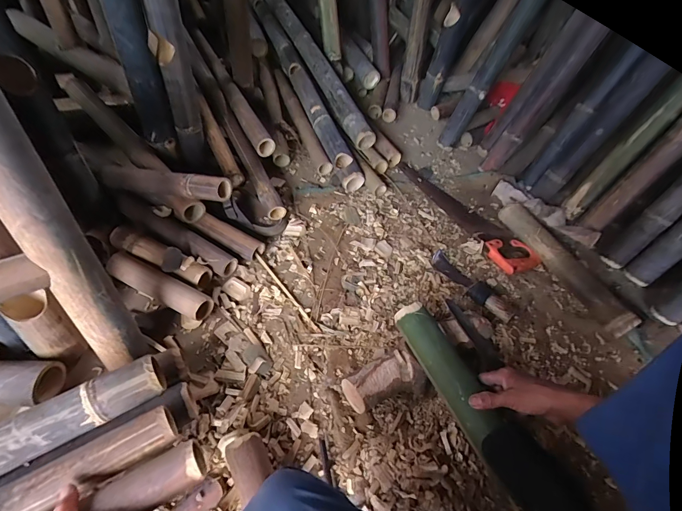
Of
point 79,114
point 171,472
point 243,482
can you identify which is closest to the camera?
point 171,472

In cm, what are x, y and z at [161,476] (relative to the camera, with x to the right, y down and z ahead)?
(-22.5, 27.8, 42.9)

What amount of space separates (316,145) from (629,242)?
0.893m

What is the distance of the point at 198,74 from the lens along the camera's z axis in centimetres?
109.4

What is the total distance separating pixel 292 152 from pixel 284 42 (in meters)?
0.526

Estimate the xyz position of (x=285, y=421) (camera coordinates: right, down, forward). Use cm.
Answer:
(-9.9, 29.7, 61.1)

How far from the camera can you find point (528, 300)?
0.824m

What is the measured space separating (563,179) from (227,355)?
39.78 inches

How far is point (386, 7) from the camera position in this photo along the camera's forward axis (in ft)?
4.584

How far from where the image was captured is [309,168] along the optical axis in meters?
1.054

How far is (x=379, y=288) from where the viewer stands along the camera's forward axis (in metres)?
0.794

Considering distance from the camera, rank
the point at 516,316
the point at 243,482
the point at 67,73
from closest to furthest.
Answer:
the point at 243,482, the point at 516,316, the point at 67,73

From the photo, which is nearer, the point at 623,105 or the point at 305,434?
the point at 305,434

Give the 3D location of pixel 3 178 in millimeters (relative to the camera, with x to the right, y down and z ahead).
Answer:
(-418, -95, 424)

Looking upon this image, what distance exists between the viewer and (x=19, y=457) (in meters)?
0.447

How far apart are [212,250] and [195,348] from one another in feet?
0.716

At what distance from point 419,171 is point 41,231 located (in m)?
0.953

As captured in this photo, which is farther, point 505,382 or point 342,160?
point 342,160

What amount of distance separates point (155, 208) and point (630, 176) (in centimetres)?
119.7

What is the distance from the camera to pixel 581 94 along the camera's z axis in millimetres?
1020

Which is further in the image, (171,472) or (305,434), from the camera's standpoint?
(305,434)

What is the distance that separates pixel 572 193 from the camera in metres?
1.002

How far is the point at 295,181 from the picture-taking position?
1016 mm
